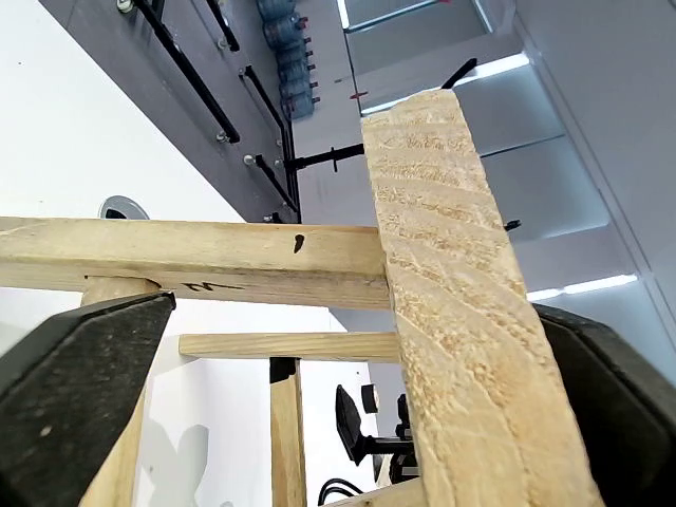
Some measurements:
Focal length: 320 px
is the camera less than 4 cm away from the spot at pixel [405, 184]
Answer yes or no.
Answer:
No
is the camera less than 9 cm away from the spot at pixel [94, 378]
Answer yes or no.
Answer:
Yes
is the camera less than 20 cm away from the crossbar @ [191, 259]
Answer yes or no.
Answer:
Yes
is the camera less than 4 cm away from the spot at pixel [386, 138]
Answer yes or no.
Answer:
No
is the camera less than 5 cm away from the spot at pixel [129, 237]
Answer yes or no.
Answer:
No
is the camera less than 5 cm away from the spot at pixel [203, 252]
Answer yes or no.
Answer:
No
